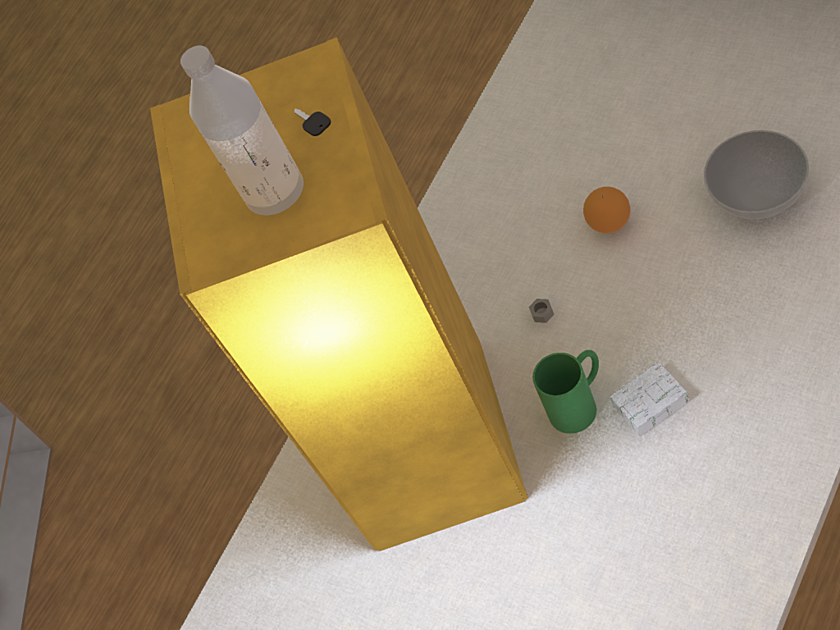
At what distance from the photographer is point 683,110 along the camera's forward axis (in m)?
2.35

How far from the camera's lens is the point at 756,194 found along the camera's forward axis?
2221 mm

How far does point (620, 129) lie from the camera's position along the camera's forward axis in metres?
2.37

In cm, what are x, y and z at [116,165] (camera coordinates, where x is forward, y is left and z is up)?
(358.9, 75.3, 37.1)

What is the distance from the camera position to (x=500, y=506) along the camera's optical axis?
2.06 m

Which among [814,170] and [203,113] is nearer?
[203,113]

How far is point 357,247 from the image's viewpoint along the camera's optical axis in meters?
1.52

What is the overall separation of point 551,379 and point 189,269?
0.72m

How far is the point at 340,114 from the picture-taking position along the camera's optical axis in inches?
62.87

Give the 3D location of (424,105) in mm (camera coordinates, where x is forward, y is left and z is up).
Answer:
(3412, -11, 493)

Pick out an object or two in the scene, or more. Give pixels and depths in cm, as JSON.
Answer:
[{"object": "bottle", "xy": [241, 134], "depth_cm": 144.2}, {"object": "box", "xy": [649, 399], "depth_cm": 205.9}]

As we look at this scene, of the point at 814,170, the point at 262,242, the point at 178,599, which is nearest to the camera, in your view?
the point at 262,242

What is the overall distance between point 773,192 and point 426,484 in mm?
722

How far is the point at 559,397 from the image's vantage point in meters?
2.01

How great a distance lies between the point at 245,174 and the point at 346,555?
78.2 cm

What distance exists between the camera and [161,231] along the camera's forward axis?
11.255 ft

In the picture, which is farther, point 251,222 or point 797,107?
point 797,107

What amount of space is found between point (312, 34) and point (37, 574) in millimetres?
1491
